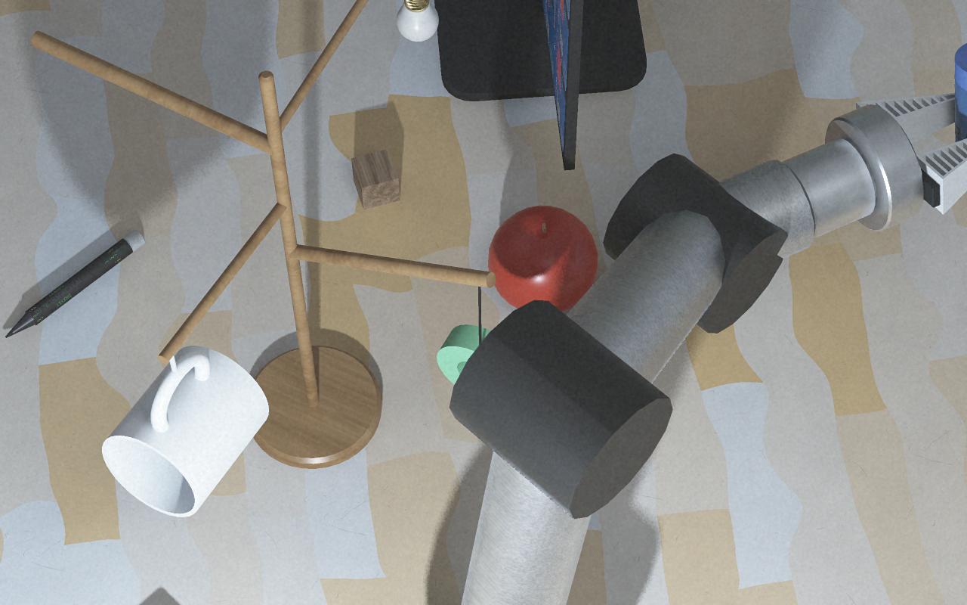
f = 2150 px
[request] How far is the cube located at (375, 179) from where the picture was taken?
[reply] Depth: 1.69 m.
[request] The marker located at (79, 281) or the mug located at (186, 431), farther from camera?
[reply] Farther: the marker
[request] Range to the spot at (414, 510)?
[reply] It's about 1.57 m away.
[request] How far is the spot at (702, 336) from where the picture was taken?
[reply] 1.65 m from the camera.
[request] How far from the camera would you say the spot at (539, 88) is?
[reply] About 1.76 m.
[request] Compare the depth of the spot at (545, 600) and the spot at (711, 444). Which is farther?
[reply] The spot at (711, 444) is deeper.
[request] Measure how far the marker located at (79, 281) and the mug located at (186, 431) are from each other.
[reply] About 0.35 m.
